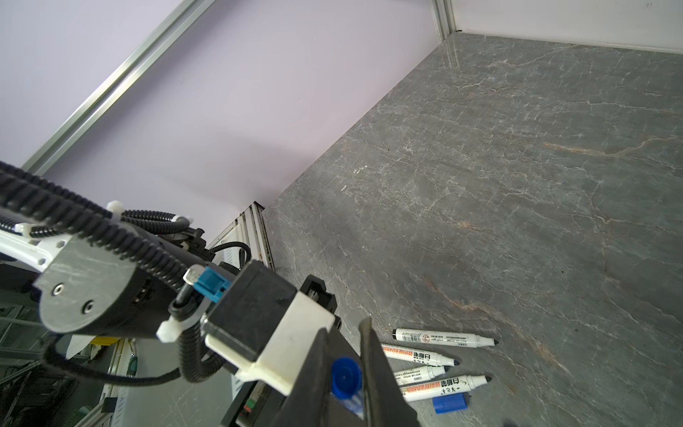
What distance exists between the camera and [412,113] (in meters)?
0.560

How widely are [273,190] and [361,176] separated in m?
0.313

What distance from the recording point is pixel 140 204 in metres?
0.606

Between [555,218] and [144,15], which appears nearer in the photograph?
[555,218]

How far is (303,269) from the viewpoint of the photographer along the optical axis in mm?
492

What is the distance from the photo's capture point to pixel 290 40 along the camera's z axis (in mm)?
545

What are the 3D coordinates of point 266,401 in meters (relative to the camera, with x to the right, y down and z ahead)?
(-0.047, 0.108, 0.141)

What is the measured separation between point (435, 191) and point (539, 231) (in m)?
0.154

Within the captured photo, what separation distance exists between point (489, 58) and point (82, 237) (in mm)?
668

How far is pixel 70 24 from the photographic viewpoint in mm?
403

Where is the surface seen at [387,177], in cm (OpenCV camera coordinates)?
(8.8, -5.6, 50.0)

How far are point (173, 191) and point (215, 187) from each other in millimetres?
97

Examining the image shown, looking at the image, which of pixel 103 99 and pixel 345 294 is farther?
pixel 103 99

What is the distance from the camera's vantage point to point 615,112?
0.335m

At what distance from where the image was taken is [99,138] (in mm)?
504

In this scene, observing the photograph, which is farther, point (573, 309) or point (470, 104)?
point (470, 104)

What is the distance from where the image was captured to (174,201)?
634 millimetres
